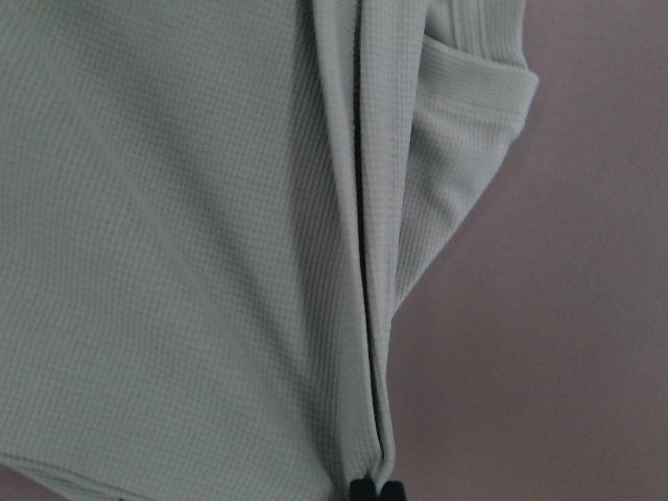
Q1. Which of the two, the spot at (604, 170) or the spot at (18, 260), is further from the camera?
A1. the spot at (604, 170)

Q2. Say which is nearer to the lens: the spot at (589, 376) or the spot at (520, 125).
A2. the spot at (520, 125)

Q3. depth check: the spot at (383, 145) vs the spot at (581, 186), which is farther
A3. the spot at (581, 186)

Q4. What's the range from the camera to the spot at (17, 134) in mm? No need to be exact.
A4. 163 mm

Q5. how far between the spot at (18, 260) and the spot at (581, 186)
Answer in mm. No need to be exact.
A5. 229 mm

